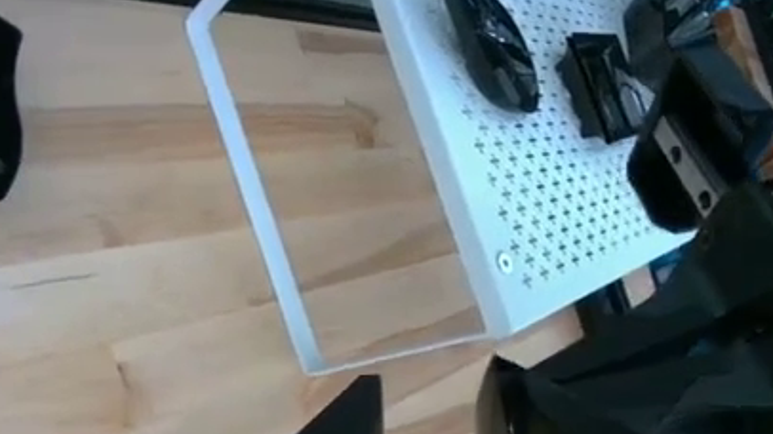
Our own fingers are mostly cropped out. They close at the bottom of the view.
Query: How far away is the white perforated board near (554,233) from the hand's fingertips? Reply in plain English.
Result: About 212 mm straight-line.
